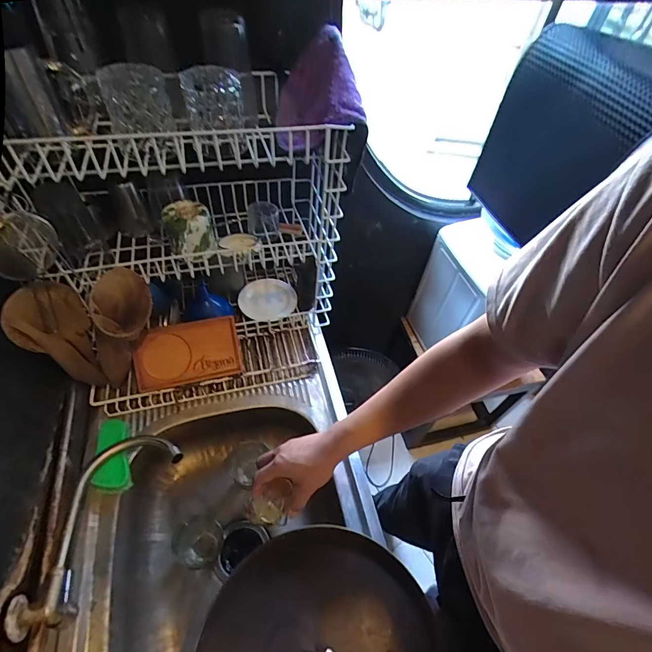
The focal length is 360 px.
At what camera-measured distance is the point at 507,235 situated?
0.852m

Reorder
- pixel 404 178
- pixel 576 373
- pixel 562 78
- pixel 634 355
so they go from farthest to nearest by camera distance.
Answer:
pixel 404 178
pixel 562 78
pixel 576 373
pixel 634 355

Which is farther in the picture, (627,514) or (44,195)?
(44,195)

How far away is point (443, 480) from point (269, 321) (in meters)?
0.477

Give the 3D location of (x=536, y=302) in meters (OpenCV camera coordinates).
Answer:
(0.181, -0.020, 0.311)

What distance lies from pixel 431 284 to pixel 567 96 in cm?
52.4

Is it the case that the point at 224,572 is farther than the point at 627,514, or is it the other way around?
the point at 224,572

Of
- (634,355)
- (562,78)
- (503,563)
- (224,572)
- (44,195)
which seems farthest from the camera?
(562,78)

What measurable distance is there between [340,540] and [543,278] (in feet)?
1.612

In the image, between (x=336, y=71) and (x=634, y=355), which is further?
(x=336, y=71)

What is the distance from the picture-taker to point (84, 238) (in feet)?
2.037

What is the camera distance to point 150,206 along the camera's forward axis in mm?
717

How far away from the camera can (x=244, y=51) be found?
55.4cm

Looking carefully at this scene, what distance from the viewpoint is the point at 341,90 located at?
1.744 ft

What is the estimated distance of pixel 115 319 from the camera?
60.8 cm

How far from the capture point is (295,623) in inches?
20.34

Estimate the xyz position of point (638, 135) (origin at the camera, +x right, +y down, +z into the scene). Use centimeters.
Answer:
(76.8, -46.5, 89.4)

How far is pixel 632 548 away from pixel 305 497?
1.378 feet

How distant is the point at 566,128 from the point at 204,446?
3.513 feet

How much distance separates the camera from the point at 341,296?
1147 millimetres

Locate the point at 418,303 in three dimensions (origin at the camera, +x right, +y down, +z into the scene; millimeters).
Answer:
(301, -71, 1177)

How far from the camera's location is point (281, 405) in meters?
0.741

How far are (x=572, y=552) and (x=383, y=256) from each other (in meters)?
0.879
